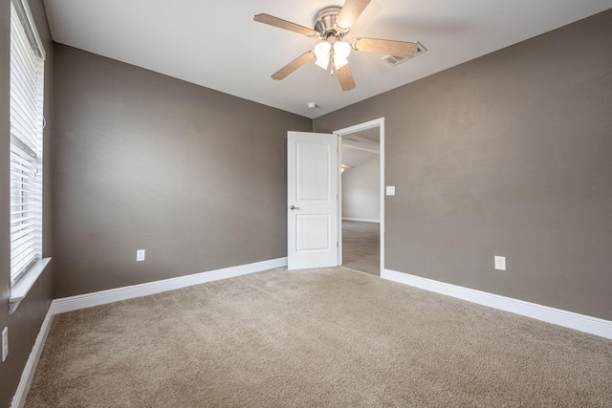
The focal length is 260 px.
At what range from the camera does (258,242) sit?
3697 mm

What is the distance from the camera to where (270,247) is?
3.83 meters

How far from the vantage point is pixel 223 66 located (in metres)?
2.68

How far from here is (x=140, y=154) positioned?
270 centimetres

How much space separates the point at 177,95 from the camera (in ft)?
9.71

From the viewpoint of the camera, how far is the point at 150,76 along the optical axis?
279cm

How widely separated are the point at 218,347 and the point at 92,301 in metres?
1.56

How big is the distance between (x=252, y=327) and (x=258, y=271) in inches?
61.9

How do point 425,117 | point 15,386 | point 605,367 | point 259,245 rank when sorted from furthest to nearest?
1. point 259,245
2. point 425,117
3. point 605,367
4. point 15,386

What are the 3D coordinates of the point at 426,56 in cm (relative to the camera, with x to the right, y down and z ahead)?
(115, -141, 249)

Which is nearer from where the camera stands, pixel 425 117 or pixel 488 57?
pixel 488 57

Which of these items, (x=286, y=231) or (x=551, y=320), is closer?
(x=551, y=320)

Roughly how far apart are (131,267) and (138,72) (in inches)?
79.9

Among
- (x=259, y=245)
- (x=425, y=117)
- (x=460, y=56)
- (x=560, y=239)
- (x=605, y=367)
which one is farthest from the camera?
(x=259, y=245)

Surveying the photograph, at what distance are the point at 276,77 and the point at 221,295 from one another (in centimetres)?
222

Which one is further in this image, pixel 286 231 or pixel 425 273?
pixel 286 231

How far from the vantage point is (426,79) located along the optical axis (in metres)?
2.91

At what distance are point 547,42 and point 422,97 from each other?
1064 millimetres

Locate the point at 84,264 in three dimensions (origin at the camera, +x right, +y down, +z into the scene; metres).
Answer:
(-2.07, 0.56, 2.42)

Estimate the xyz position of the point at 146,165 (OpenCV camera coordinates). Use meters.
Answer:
(-1.69, -0.41, 2.74)

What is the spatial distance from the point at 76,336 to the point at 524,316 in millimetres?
3600

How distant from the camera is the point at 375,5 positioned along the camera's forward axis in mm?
1805

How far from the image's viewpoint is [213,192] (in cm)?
325
